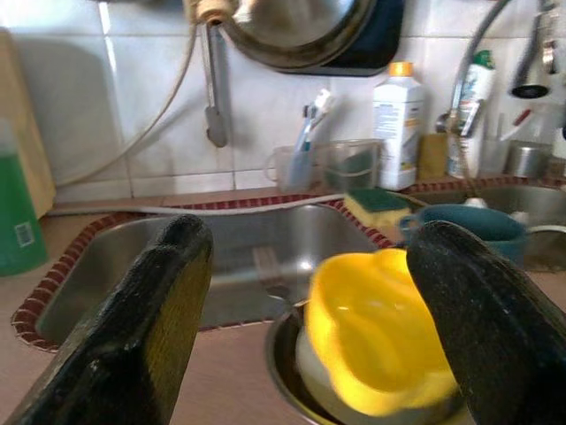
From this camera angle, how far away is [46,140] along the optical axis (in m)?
0.600

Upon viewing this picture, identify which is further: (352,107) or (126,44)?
(352,107)

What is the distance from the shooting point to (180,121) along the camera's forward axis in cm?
63.9

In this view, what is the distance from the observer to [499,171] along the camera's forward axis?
77.3 centimetres

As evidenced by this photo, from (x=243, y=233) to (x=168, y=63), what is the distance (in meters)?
0.318

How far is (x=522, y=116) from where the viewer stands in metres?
0.740

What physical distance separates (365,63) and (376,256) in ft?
1.558

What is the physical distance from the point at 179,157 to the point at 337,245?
0.329 metres

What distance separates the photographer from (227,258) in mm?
655

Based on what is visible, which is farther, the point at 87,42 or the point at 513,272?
the point at 87,42

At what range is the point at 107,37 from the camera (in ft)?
1.892

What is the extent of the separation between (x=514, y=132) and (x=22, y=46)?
0.922 m

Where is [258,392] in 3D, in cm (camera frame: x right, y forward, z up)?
(-2.0, 25.4, -13.1)

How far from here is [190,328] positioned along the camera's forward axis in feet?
0.272

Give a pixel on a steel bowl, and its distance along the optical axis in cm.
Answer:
(288, 376), 24.9 cm

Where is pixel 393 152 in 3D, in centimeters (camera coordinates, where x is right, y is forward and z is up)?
(19.7, 65.4, 10.4)

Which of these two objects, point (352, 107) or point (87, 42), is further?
point (352, 107)

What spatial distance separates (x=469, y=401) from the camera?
75 millimetres
